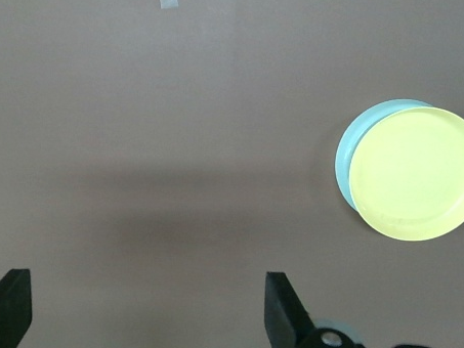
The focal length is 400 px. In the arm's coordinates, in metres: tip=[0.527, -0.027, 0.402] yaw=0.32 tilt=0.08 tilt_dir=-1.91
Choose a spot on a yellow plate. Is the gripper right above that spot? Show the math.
Yellow plate: at (420, 164)
Going straight down, the gripper lands at: (181, 130)
Gap right in the picture ≈ 0.293 m
Gap up in the picture ≈ -0.034 m
Picture right, in the arm's axes = (cos(yaw), sin(yaw)) = (cos(0.32), sin(0.32)) = (0.949, 0.315)
Picture up, in the arm's axes = (-sin(yaw), cos(yaw)) = (-0.315, 0.949)
Move = gap right × picture right + gap up × picture up = 0.293 × (0.949, 0.315) + (-0.034) × (-0.315, 0.949) = (0.289, 0.060) m
Goal = tip + move = (0.527, -0.027) + (0.289, 0.060) = (0.816, 0.033) m
Distance to move = √(0.289² + 0.060²) = 0.295 m
Lined up (within 0.02 m)? 0.295 ≥ 0.02, so no
